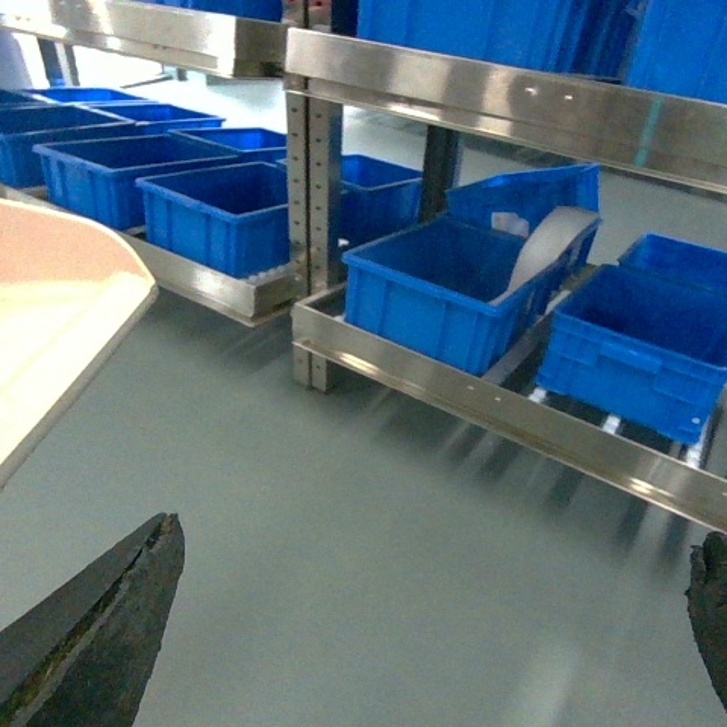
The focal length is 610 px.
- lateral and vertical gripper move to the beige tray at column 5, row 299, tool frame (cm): 18 left / 4 down
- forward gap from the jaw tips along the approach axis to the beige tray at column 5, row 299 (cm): 18
